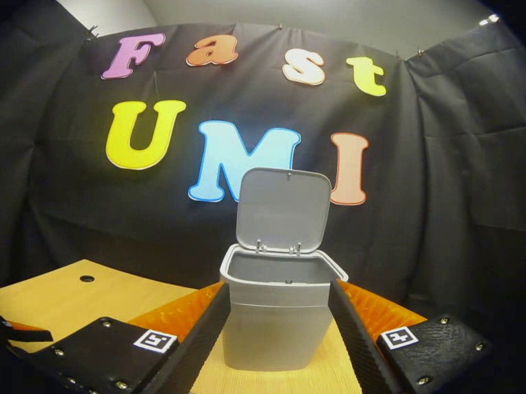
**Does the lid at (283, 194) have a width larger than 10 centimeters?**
yes

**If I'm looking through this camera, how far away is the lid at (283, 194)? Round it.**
17 inches from the camera.

